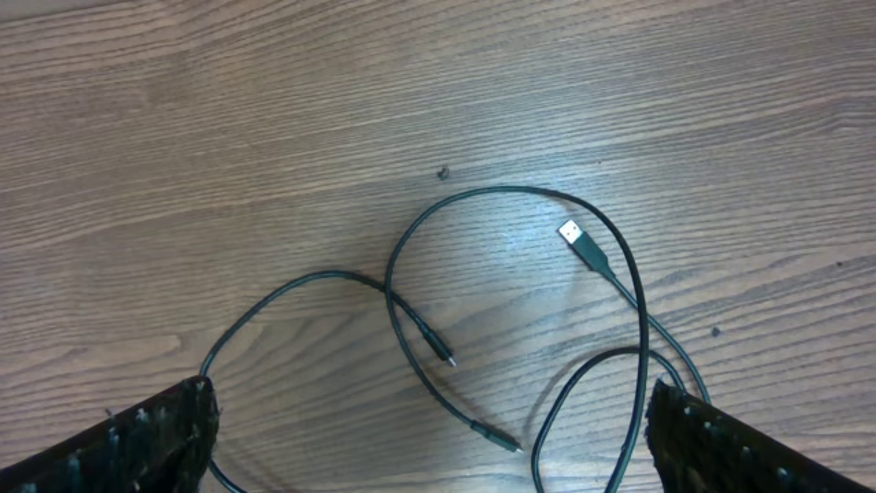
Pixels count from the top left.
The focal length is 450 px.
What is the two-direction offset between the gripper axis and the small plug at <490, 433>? right 0.036 metres / down 0.180 metres
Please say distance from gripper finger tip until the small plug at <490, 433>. 0.238 metres
